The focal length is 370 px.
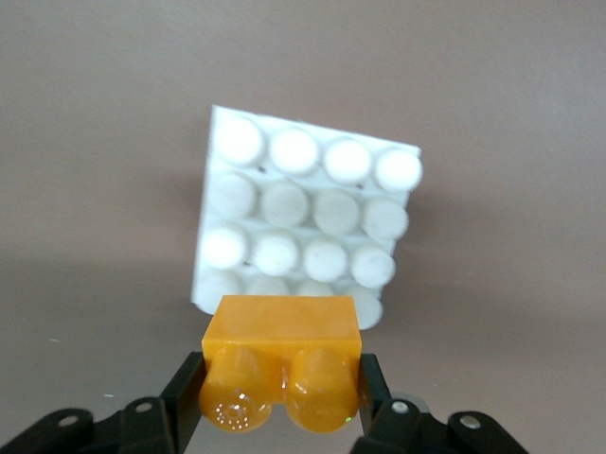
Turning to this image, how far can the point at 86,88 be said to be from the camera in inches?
7.95

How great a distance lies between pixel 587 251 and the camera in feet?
0.92

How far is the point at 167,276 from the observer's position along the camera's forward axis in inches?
9.62

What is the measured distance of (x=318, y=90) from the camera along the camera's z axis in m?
0.22

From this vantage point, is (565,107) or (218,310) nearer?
(218,310)

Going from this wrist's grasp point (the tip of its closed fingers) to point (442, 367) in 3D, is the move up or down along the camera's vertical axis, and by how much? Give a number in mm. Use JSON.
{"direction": "down", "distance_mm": 50}

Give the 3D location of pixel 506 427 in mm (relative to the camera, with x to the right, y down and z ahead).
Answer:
(184, 181, 334)

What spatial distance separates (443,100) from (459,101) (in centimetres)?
1.1

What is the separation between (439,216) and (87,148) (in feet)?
0.75

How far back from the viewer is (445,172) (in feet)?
0.80

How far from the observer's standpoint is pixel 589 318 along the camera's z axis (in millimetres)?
302

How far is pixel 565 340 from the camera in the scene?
0.31 meters

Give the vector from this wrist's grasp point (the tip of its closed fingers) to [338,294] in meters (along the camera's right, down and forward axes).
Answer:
(0.032, -0.021, 0.076)

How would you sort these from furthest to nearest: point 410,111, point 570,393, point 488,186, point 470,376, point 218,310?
point 570,393 > point 470,376 > point 488,186 > point 410,111 > point 218,310

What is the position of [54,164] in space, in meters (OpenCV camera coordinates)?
(-0.147, -0.039, 0.212)

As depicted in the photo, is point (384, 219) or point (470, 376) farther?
point (470, 376)

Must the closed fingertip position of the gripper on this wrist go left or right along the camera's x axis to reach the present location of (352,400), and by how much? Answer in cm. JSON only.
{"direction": "right", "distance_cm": 2.7}

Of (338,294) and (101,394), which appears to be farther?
(101,394)

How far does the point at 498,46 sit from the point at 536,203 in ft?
0.37

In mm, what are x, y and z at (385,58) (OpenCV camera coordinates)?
(47, -103, 216)

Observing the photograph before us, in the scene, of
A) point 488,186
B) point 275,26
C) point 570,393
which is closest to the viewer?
point 275,26

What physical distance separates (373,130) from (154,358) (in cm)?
22.0

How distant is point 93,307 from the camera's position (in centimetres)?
24.5

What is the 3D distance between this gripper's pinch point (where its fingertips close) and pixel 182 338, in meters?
0.12

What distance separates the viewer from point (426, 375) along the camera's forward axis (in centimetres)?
30.1

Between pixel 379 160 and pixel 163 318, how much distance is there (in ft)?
0.59
